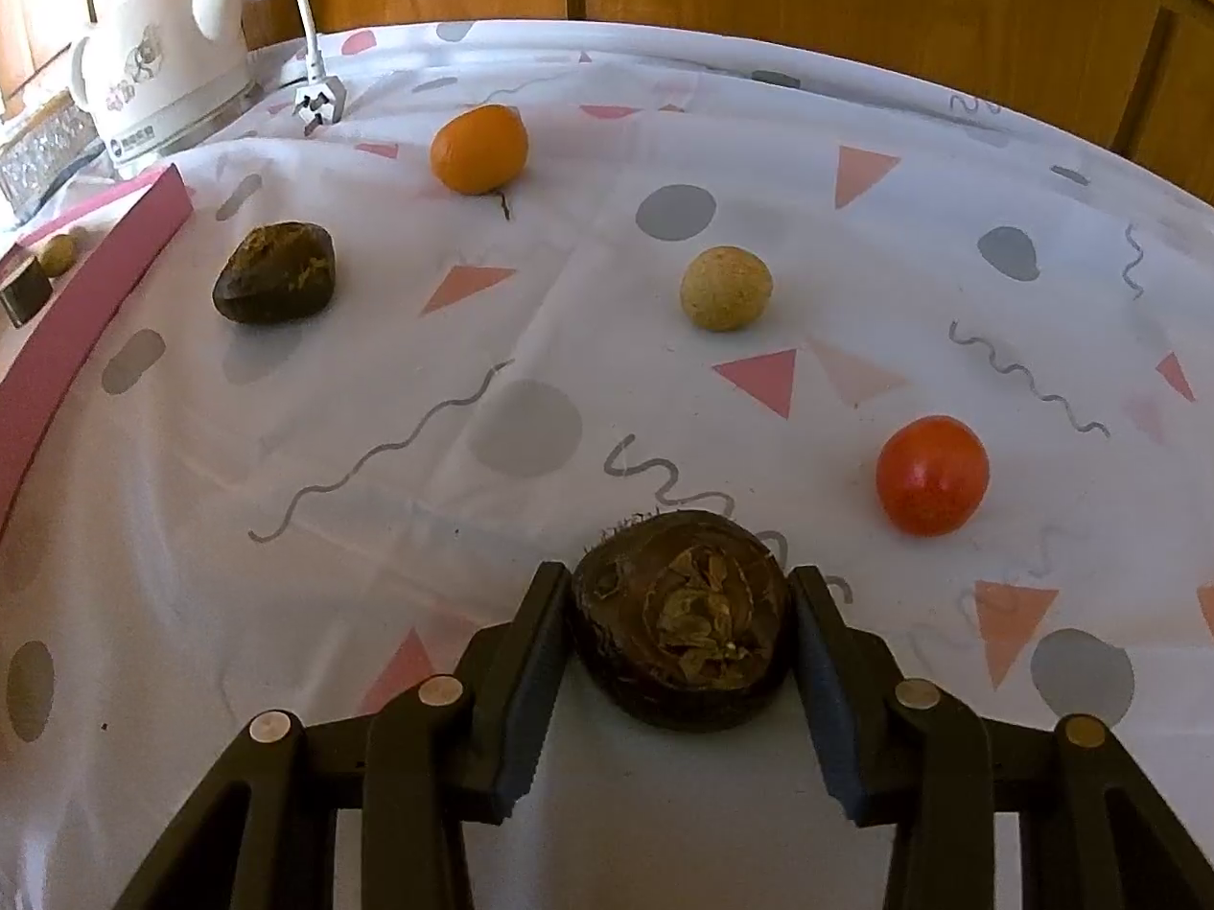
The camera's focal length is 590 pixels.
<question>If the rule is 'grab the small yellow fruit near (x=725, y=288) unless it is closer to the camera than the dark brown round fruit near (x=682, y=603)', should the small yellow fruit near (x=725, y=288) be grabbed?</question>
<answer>Yes</answer>
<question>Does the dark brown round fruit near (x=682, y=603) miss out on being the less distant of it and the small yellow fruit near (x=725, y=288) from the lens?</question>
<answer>No</answer>
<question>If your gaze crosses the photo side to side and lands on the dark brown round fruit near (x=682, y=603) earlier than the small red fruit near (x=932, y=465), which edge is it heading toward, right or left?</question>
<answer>Right</answer>
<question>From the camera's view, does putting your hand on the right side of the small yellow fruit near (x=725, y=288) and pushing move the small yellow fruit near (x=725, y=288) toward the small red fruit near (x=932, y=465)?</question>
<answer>No</answer>
